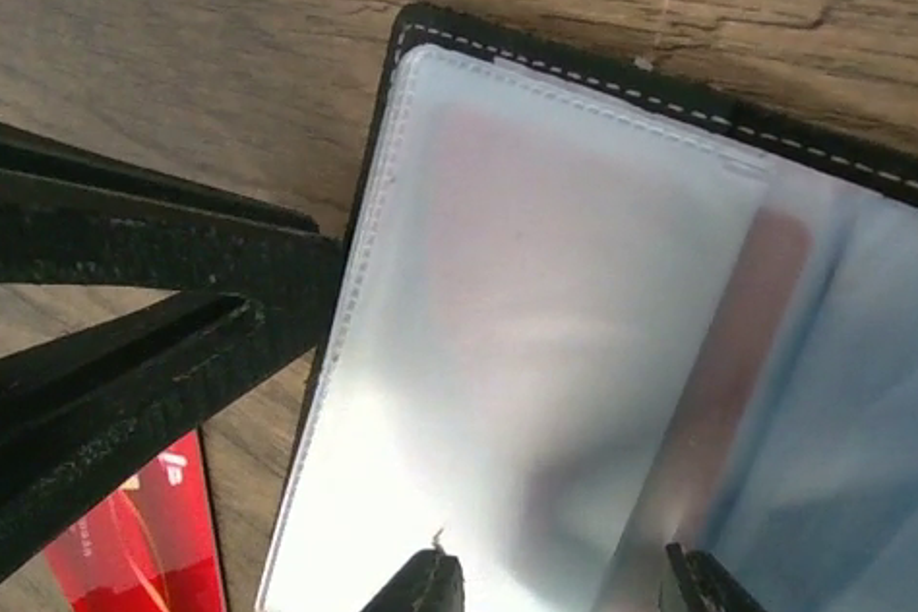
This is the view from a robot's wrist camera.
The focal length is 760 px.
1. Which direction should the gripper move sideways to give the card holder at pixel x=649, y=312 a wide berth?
Left
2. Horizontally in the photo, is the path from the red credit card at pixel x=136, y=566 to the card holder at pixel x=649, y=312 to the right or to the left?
Right
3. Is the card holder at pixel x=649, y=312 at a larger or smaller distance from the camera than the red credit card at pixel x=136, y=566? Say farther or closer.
Closer
